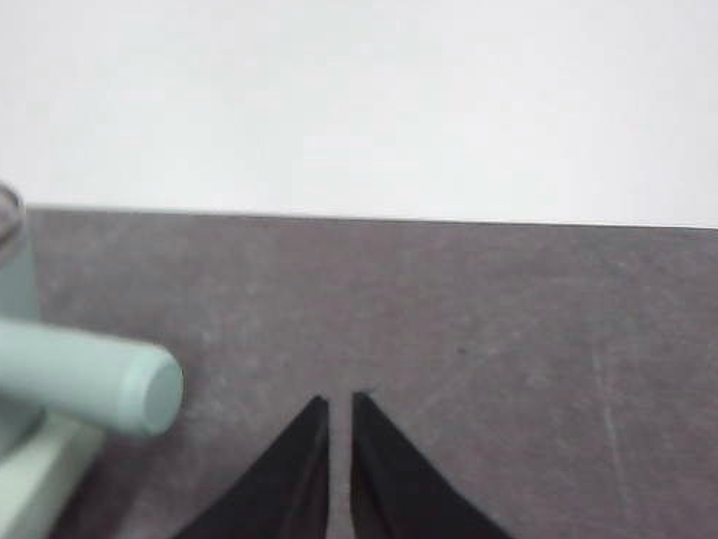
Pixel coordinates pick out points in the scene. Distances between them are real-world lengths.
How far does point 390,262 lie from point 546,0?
1.004 ft

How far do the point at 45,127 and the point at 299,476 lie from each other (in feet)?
2.432

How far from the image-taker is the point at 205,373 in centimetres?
44.0

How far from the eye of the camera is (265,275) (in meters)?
0.594

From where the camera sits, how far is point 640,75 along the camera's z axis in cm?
68.5

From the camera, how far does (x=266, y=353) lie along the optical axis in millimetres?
465

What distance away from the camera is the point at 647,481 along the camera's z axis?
14.08 inches

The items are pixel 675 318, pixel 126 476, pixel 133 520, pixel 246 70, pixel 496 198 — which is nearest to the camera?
pixel 133 520

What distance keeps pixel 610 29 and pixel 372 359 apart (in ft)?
1.448

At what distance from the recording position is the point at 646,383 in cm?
44.8

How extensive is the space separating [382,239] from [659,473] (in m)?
0.382

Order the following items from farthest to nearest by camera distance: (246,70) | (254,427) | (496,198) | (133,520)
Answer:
(496,198)
(246,70)
(254,427)
(133,520)

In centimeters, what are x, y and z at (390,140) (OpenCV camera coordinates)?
(3.5, -14.2, 71.8)

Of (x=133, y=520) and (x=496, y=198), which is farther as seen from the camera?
(x=496, y=198)

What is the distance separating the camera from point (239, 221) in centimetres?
73.0

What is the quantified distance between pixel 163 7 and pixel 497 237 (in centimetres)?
42.4

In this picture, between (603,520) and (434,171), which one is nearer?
(603,520)

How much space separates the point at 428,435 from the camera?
0.387 metres

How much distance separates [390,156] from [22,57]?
16.18 inches

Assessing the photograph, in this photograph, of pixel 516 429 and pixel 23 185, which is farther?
pixel 23 185

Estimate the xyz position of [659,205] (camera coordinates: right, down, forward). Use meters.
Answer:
(0.336, -0.071, 0.743)

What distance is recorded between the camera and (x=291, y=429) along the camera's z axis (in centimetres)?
10.6

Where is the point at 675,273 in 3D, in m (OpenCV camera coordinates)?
(0.298, 0.004, 0.629)
